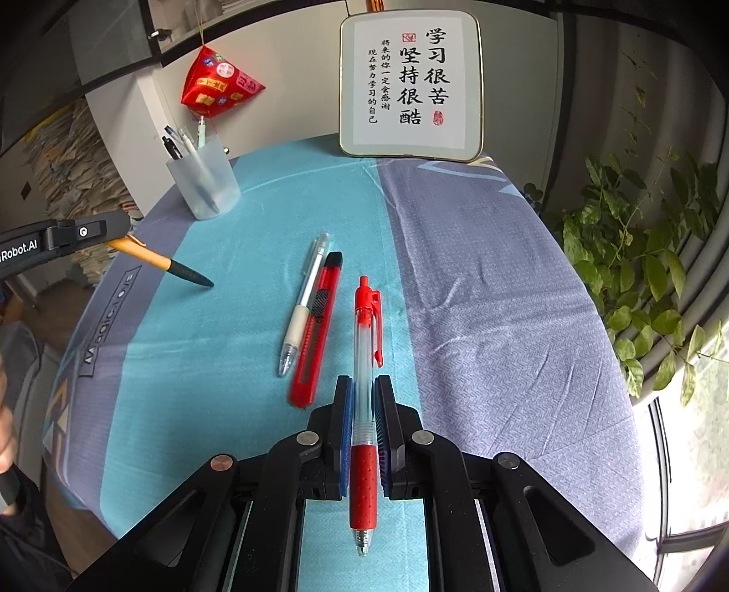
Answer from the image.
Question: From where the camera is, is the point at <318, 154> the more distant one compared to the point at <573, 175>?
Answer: No

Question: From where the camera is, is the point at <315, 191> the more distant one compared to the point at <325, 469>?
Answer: Yes

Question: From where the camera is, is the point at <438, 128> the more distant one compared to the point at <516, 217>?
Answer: Yes

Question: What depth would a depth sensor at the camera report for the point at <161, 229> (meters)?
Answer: The depth is 0.332m.

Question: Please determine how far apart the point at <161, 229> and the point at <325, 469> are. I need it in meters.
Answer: Somewhere around 0.429m.

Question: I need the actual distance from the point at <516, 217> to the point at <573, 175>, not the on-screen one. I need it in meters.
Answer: They're about 0.681m apart.

